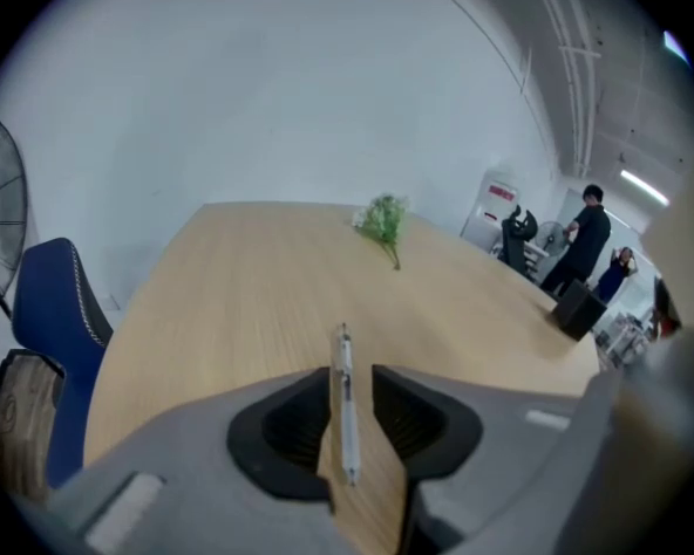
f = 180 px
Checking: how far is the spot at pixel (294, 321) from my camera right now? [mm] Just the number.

187

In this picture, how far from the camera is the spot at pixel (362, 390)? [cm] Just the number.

13.6

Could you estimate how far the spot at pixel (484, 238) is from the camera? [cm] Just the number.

119.8

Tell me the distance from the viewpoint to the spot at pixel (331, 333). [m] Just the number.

0.184

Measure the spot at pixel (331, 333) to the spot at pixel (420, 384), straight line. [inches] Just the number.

4.8

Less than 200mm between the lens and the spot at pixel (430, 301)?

No

